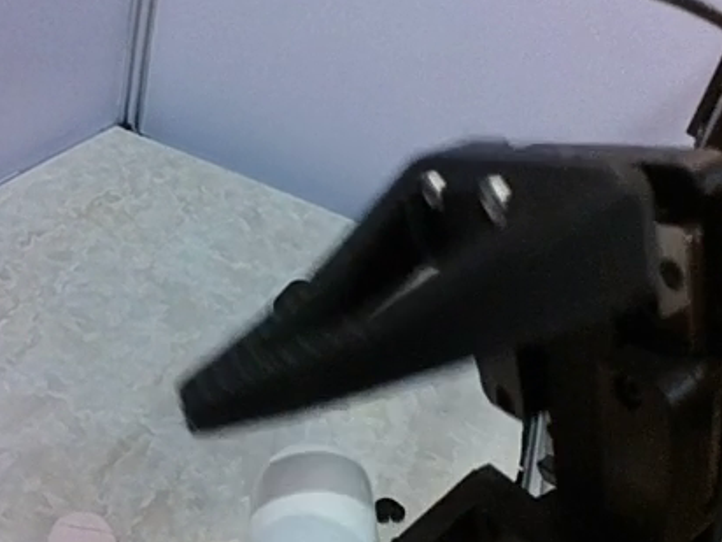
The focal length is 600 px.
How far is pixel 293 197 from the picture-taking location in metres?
0.851

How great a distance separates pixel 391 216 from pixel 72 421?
431 mm

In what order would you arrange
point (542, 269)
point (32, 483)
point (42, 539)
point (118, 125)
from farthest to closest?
point (118, 125) > point (32, 483) > point (42, 539) > point (542, 269)

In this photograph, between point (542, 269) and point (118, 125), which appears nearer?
point (542, 269)

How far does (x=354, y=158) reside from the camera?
863mm

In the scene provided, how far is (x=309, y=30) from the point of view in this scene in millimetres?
792

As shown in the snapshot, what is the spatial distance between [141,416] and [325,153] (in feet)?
1.695

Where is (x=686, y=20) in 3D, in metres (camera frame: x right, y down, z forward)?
(0.412, -0.310, 0.629)

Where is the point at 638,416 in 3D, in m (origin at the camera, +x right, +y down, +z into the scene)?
(0.055, 0.028, 0.107)

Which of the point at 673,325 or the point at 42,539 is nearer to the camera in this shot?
the point at 673,325

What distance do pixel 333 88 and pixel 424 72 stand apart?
0.135 meters

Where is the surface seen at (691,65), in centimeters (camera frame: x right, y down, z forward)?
(42.4, -25.7, 65.2)

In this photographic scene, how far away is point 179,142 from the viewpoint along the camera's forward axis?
946 millimetres

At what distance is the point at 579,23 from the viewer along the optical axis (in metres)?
0.677

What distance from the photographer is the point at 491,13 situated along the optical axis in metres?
0.707

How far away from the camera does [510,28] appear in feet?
2.324

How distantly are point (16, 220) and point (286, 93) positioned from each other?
42.4 cm

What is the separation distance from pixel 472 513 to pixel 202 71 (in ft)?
2.809

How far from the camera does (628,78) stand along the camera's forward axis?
0.690 metres

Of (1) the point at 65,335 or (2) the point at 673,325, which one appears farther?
(1) the point at 65,335

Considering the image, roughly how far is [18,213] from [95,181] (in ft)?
0.418

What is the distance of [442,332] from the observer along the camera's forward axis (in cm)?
8.8

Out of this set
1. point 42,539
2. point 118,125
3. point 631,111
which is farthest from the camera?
point 118,125
